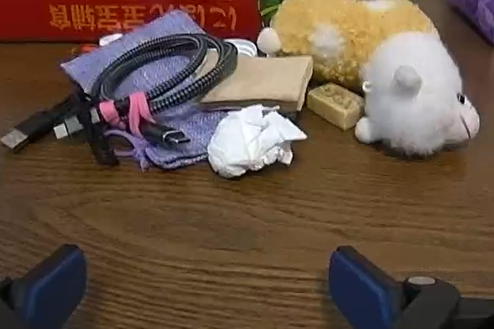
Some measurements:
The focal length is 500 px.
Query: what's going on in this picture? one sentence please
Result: a gripper with two dark blue fingertips is over a brown wooden table with a bunch of items at the far side, including a coiled cable, a crumpled white tissue, cloth-like pouches, a small tan block, a plush toy and something red with writing on it.
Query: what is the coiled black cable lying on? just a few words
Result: a purple cloth-like pouch
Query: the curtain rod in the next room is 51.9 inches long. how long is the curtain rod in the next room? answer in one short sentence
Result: the curtain rod is 51.9 inches long.
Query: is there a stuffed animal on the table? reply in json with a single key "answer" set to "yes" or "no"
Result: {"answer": "yes"}
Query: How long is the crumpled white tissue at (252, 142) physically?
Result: 4.4 centimeters
